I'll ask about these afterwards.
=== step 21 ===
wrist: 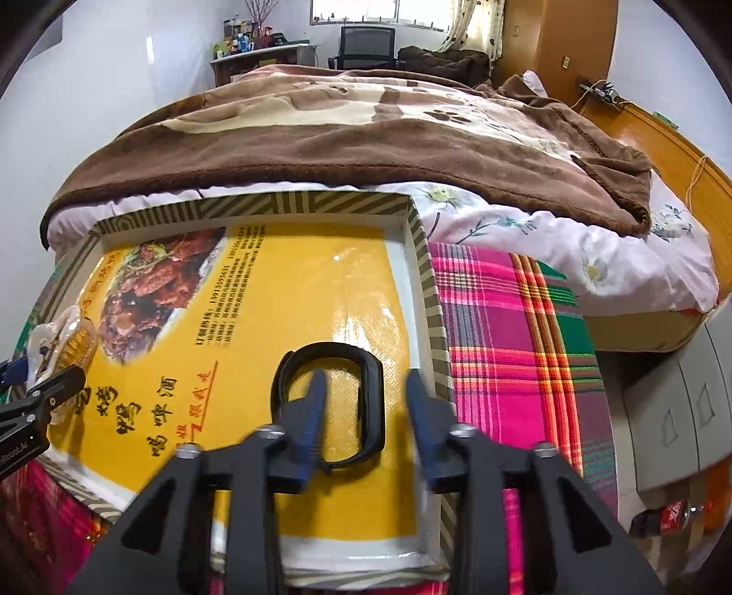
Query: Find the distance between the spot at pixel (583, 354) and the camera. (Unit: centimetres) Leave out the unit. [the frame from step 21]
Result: 16.2
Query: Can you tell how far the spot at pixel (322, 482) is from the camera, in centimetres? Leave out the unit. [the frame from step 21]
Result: 11.5
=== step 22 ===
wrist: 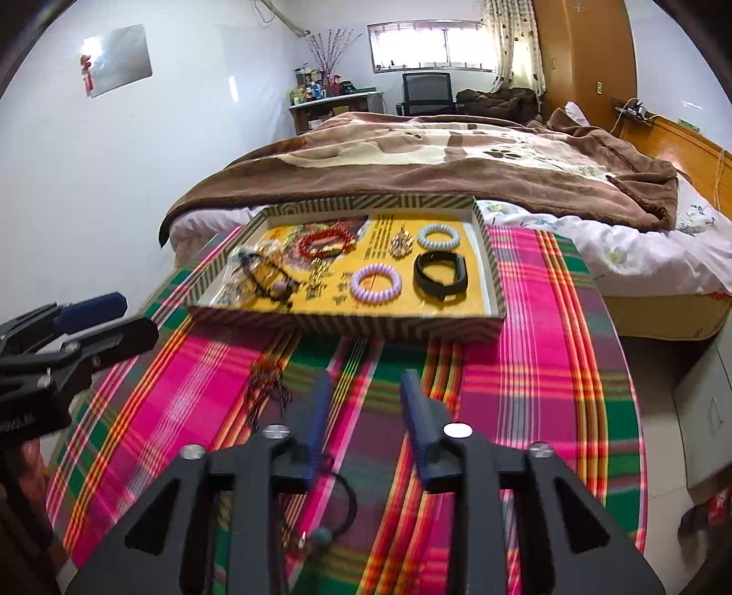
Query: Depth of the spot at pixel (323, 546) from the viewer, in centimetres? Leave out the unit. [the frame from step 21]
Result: 9.5
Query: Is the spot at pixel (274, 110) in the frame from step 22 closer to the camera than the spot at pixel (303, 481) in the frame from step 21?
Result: nope
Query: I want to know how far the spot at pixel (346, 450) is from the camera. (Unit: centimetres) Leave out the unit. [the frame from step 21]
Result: 12.5
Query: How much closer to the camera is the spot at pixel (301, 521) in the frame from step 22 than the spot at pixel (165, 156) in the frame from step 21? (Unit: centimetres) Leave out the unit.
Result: 27.4
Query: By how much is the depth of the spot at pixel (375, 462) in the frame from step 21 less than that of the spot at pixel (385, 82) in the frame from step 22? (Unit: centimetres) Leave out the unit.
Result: 187.4
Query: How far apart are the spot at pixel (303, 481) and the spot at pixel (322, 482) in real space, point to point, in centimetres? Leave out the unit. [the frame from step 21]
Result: 6.1
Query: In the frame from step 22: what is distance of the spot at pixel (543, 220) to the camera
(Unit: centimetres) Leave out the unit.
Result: 43.9
